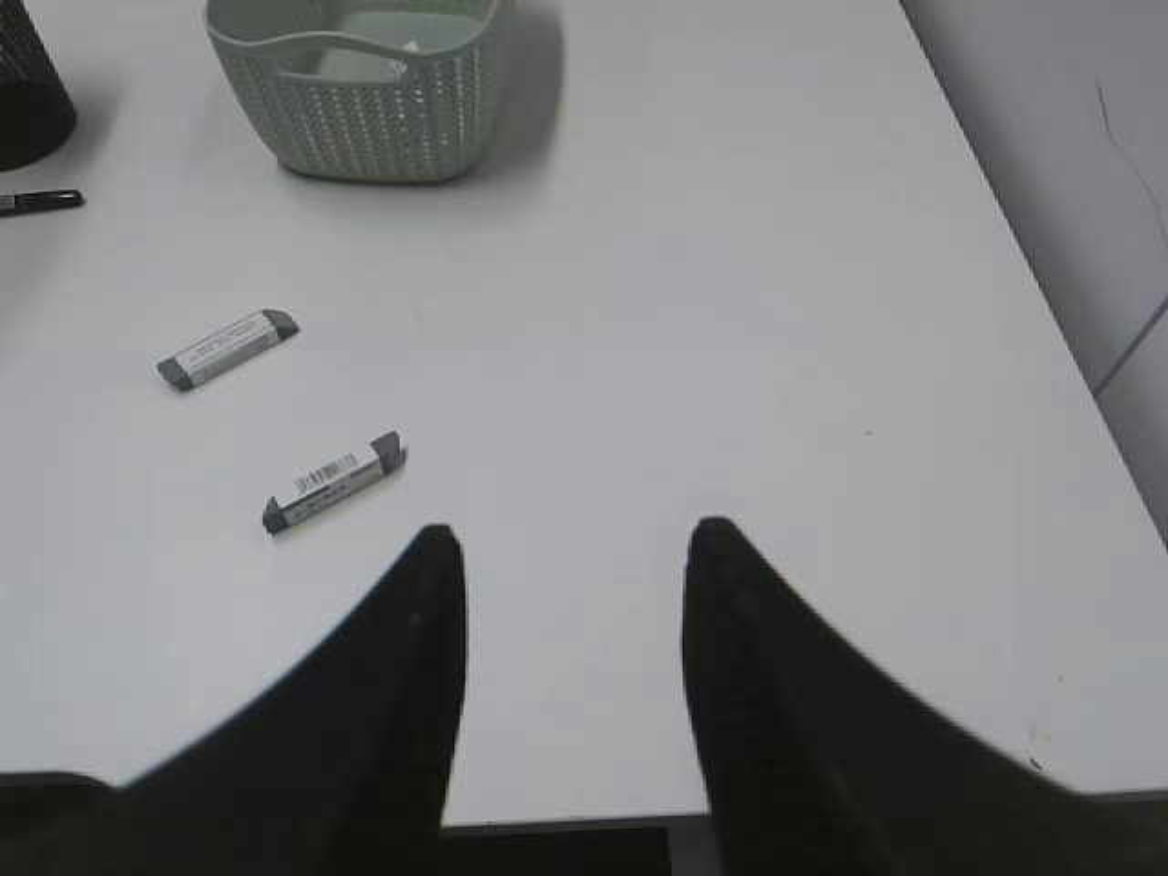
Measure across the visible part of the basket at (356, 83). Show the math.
True size ≈ 13.8 cm
Edge pixels: (234, 92), (504, 92)
Size in pixels = 504 - 234 = 270 px
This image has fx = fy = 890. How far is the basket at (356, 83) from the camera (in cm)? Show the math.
Distance from the camera = focal length · true size / size in pixels = 890 · 13.8 / 270 = 45.5 cm
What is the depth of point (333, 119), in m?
0.46
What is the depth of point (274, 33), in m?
0.53
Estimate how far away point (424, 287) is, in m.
0.46
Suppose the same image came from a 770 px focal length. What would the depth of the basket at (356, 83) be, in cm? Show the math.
Distance from the camera = focal length · true size / size in pixels = 770 · 13.8 / 270 = 39.4 cm
